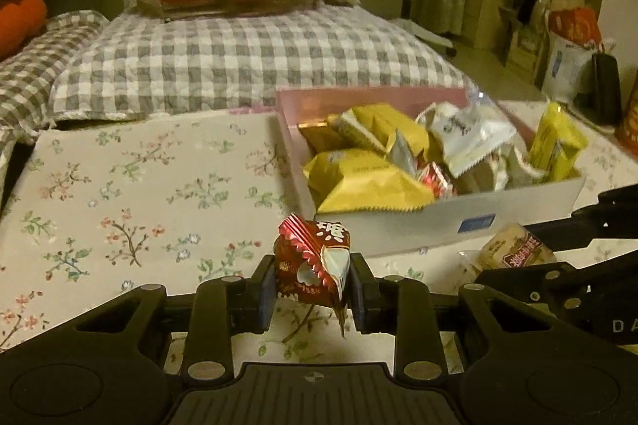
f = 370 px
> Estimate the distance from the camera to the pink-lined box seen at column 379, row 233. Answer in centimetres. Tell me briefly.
Depth: 23.4cm.
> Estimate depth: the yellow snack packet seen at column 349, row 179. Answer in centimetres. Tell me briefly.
Close to 22.4cm.
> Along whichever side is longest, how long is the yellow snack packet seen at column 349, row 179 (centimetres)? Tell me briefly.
Roughly 7.4cm.
